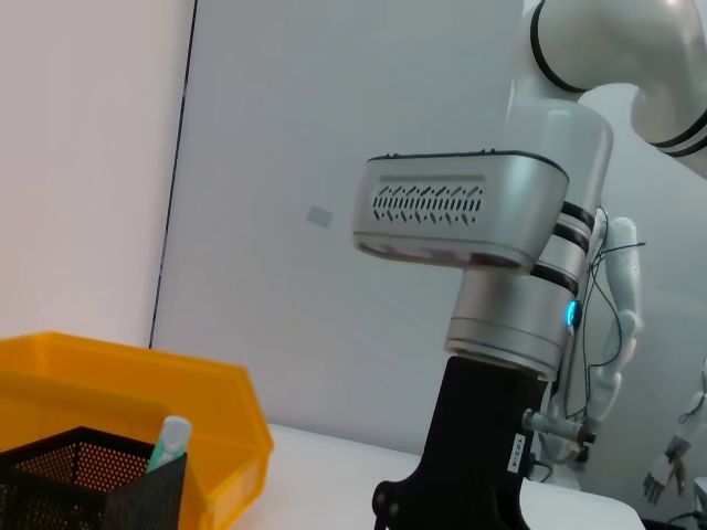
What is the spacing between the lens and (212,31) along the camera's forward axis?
84.5cm

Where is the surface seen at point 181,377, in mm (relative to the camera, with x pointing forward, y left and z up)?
(556, 135, -90)

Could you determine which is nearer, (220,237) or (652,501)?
(220,237)

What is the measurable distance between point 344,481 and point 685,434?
1.970m

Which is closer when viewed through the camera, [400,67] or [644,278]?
[400,67]

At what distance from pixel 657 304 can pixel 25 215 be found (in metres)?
2.497

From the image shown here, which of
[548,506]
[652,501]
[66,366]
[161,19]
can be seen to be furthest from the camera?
[652,501]

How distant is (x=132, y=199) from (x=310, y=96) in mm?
246

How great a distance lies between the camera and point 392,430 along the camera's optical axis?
0.814m

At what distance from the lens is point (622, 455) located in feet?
8.674

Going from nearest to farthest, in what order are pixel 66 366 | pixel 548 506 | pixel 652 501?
pixel 66 366 < pixel 548 506 < pixel 652 501

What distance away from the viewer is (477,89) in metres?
0.790

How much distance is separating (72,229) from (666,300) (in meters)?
2.450

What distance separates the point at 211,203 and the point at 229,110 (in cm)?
11.8

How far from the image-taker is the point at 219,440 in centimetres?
54.9

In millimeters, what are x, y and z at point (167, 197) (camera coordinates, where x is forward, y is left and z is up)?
(854, 226, 90)

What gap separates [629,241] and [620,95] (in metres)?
0.689

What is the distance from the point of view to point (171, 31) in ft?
2.647

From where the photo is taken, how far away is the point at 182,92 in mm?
849

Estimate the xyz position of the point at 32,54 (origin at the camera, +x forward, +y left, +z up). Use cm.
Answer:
(60.5, 27.9, 19.0)

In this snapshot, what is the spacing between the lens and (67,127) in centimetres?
66.3

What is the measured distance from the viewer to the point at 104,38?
2.278 feet
